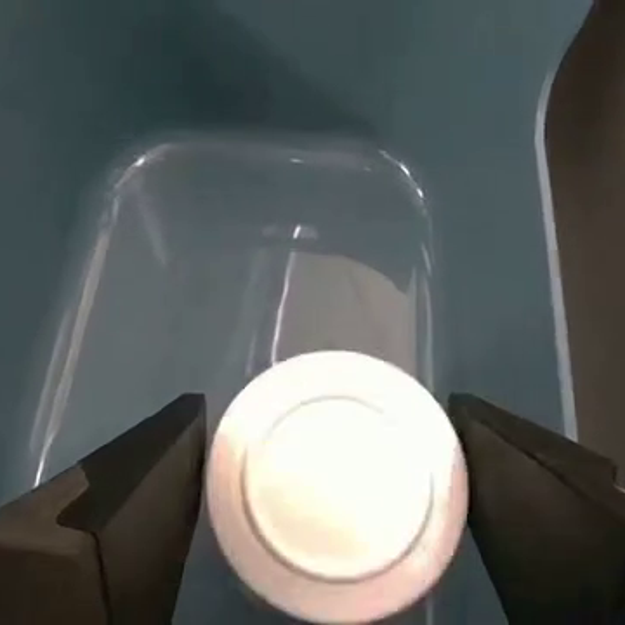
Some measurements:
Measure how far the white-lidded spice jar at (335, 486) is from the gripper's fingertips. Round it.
3 cm.
